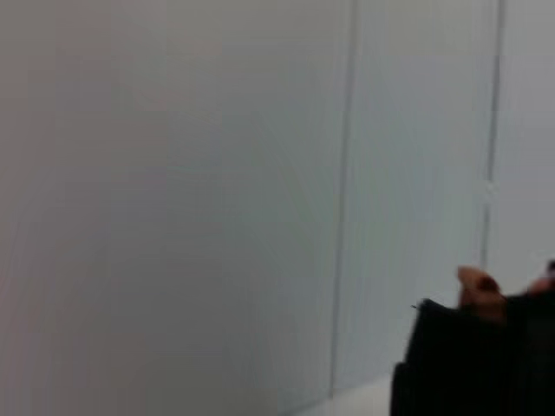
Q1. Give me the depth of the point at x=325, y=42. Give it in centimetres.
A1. From the lens, the point at x=325, y=42 is about 59.8 cm away.

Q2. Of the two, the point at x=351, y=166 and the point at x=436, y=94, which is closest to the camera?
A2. Comparing how far the point at x=351, y=166 and the point at x=436, y=94 are from the camera, the nearer is the point at x=351, y=166.

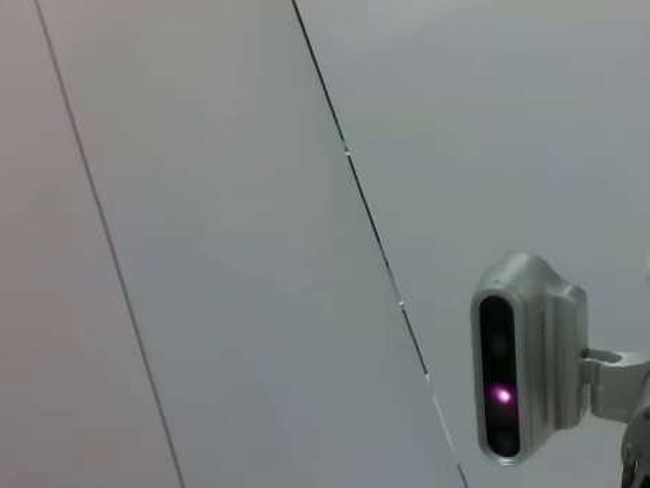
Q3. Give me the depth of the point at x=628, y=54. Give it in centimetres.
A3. From the lens, the point at x=628, y=54 is about 91.2 cm away.

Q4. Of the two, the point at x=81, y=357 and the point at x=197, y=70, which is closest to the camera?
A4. Comparing how far the point at x=81, y=357 and the point at x=197, y=70 are from the camera, the nearer is the point at x=81, y=357.

